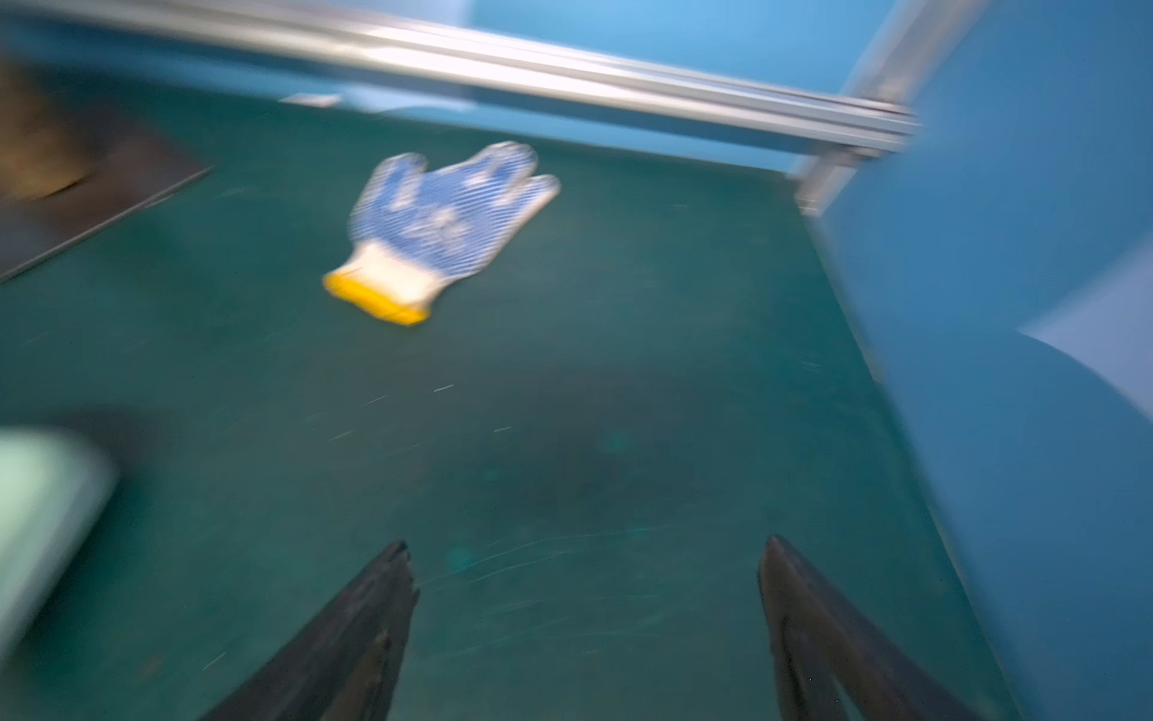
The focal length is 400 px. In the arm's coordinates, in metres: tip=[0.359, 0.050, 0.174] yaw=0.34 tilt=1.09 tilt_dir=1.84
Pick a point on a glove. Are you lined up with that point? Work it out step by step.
Glove: pixel (436, 229)
Going straight down, the gripper lands at: (534, 616)
Gap right in the image ≈ -0.103 m
Gap up in the image ≈ 0.256 m
Image right, in the arm's axes = (cos(yaw), sin(yaw)) = (cos(0.34), sin(0.34)) = (0.943, 0.333)
Image up, in the arm's axes = (-sin(yaw), cos(yaw)) = (-0.333, 0.943)
Move = gap right × image right + gap up × image up = -0.103 × (0.943, 0.333) + 0.256 × (-0.333, 0.943) = (-0.182, 0.207) m
Target = tip + move = (0.359, 0.050) + (-0.182, 0.207) = (0.177, 0.257) m
Distance to move = √((-0.182)² + 0.207²) = 0.276 m
Lined up (within 0.02 m)? 0.276 ≥ 0.02, so no
